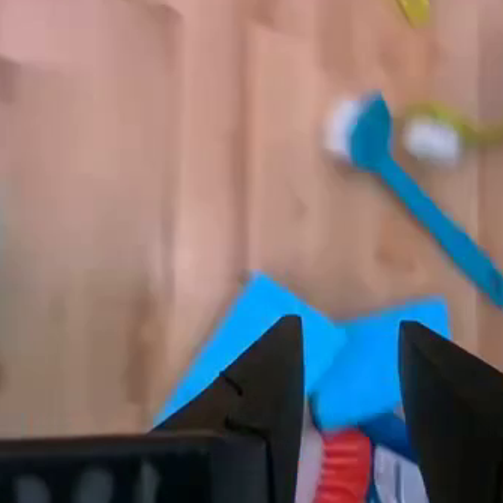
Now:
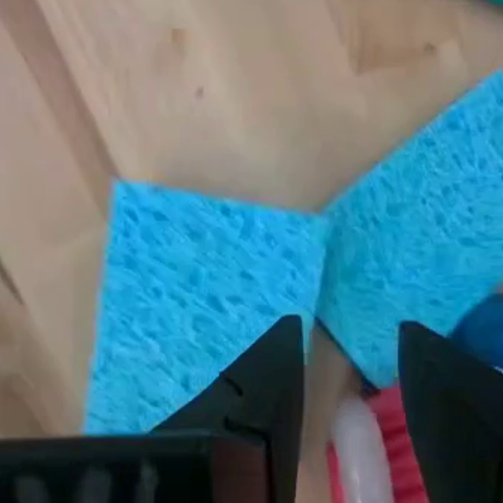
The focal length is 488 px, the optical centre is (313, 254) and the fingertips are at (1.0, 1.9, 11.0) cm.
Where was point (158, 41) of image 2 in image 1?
[294, 206]
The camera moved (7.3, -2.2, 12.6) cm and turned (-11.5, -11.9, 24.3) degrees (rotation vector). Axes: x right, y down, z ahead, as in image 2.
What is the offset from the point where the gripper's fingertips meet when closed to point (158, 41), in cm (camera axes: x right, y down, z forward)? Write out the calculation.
Match in image 1: (294, 206)
Lens distortion: small
Corrected for the turn = (294, 206) rotated by (11.5, 11.9, -24.3) degrees = (354, 96)
Parallax in x = 354 - 158 = 196 px
Pixels from centre = 354 - 313 = 41 px
Depth = (focal length * move right - pixels from centre * move ahead) / parallax = (488 * 7.3 - 41 * 12.6) / 196 = (3562.4 - 516.6) / 196 = 3045.8 / 196 = 15.5 cm
Right of the camera = (x - centre x) * depth / focal length = (158 - 313) * 15.5 / 488 = -4.9 cm
Down from the camera = (y - centre y) * depth / focal length = (41 - 254) * 15.5 / 488 = -6.8 cm
Offset = (right, down, depth) - fingertips = (-4.9, -6.8, 15.5) - (1.0, 1.9, 11.0) = (-5.9, -8.7, 4.5) cm
Between the fingers? no
